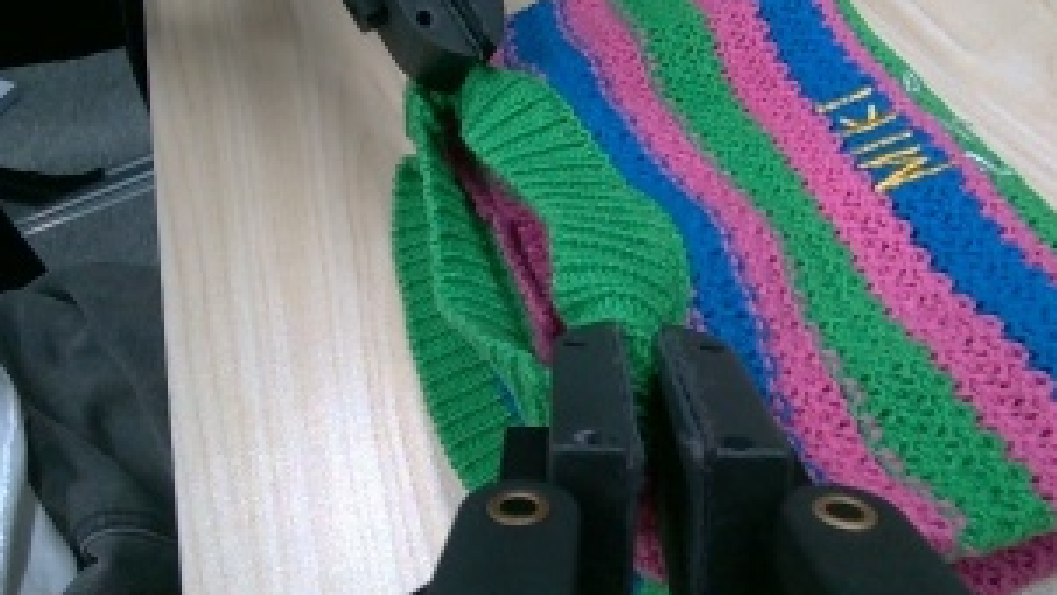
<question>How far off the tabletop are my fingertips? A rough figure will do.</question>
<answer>About 52mm</answer>
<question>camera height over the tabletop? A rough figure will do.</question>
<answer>About 150mm</answer>
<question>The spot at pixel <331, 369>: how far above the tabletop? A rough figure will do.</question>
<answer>About 0mm</answer>
